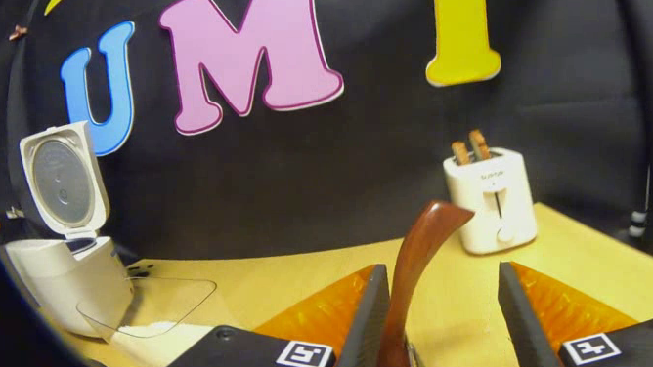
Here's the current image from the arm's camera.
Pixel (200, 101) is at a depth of 0.586 metres.
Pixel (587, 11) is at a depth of 0.365 metres.
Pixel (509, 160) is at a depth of 0.409 metres.
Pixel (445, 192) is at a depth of 0.614 metres.
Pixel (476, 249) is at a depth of 0.453 metres.
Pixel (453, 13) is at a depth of 0.453 metres.
